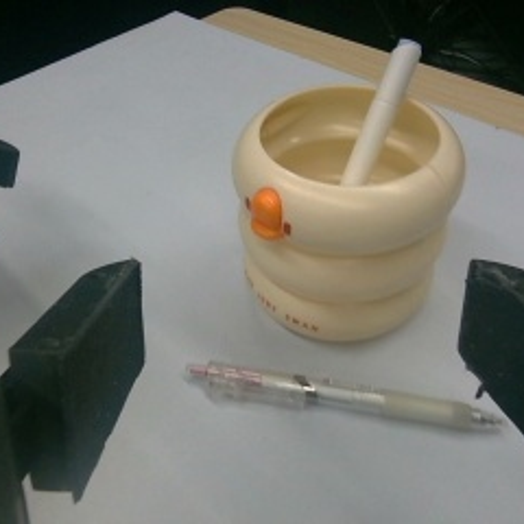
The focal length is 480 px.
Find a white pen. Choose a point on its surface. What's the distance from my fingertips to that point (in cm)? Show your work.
Where the fingertips would meet: at (296, 297), depth ≈ 11.2 cm
White pen: at (239, 383), depth ≈ 22.8 cm
Forward = object depth - fingertip depth = 22.8 - 11.2 = 11.6 cm
Right of the fingertips ≈ -1.8 cm
Down from the fingertips ≈ 5.0 cm
Distance = sqrt(forward^2 + right^2 + down^2) = sqrt(11.6^2 + (-1.8)^2 + 5.0^2) = 12.8 cm
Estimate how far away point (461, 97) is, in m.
0.433
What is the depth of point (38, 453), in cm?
7.0
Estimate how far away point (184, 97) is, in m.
0.424
